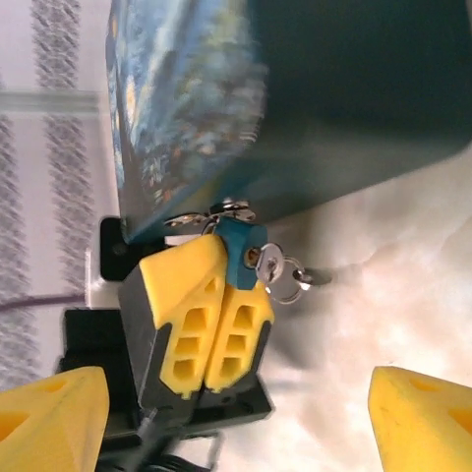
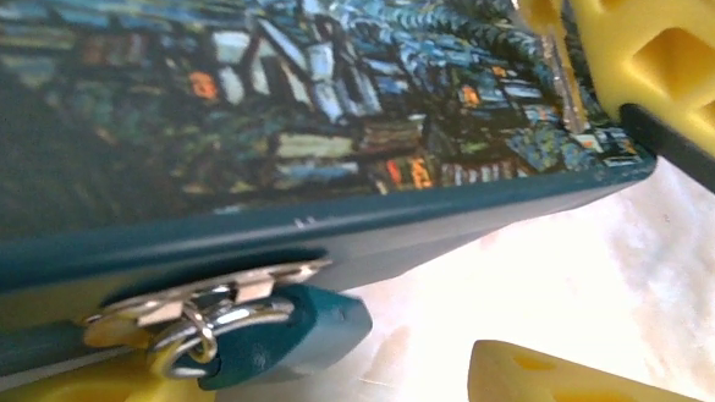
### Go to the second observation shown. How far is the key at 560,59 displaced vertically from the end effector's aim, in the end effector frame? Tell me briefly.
Looks like 2.2 inches up.

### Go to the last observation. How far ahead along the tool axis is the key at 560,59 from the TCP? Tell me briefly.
Close to 0.3 inches.

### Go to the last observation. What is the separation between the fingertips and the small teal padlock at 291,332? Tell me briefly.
My estimate: 1.2 inches.

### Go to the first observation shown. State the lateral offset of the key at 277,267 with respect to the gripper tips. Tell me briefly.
Roughly 0.6 inches to the right for the key at 277,267.

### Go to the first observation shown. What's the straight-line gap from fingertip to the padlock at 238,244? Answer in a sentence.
It's 2.3 inches.

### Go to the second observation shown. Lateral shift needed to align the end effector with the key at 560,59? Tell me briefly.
Around 1.3 inches to the right.

